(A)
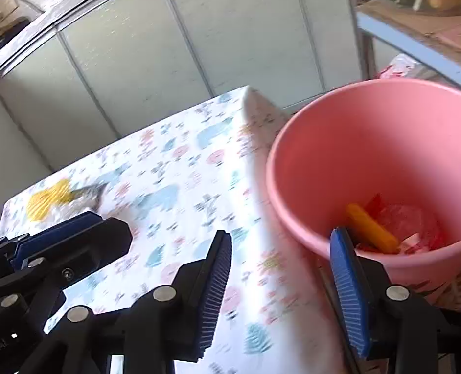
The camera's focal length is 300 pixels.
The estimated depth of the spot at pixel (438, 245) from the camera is 32.8 cm.
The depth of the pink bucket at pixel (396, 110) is 29.7 cm.
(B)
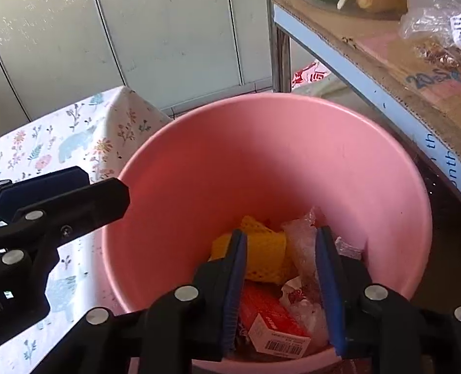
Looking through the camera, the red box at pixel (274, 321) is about 24.4 cm away.
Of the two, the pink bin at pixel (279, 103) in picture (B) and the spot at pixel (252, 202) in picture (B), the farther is the spot at pixel (252, 202) in picture (B).
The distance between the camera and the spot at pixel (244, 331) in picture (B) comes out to 25.3 cm.
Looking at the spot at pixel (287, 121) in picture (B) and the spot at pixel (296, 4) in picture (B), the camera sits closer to the spot at pixel (287, 121) in picture (B).
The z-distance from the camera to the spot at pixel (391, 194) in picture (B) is 21.0 cm.
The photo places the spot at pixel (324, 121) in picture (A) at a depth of 31.0 cm.
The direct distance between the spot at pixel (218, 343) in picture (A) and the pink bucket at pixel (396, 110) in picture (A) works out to 29.8 cm.
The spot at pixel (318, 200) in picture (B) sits 31.5 cm from the camera.
